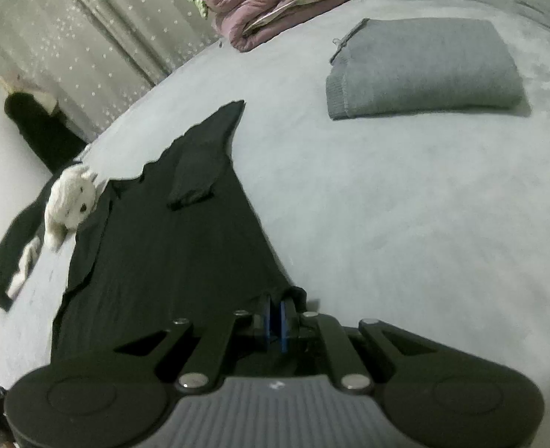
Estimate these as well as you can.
From where this photo was taken, how far away is the folded grey garment @ (422, 67)?
[A] 19.2 cm
[B] 29.4 cm
[A] 19.2 cm
Tell me the distance between pixel (430, 300) and the folded grey garment @ (422, 67).
[A] 11.1 cm
[B] 34.8 cm
[C] 19.7 cm
[D] 61.4 cm
[C] 19.7 cm
Give me the depth of pixel (165, 221).
[A] 60.6 cm
[B] 31.5 cm
[B] 31.5 cm
Report the point-to-point distance between pixel (257, 115) and pixel (373, 344).
[A] 34.3 cm
[B] 17.9 cm
[A] 34.3 cm
Is pixel (171, 79) at a shallower depth than pixel (488, 210)?
[A] Yes
[B] No
[B] No
I want to know how far pixel (373, 344) is from the camera.
[A] 3.9 cm
[B] 13.6 cm
[C] 7.2 cm
[C] 7.2 cm
Pixel (132, 41) further away than pixel (257, 115)?
[A] Yes
[B] No
[A] Yes
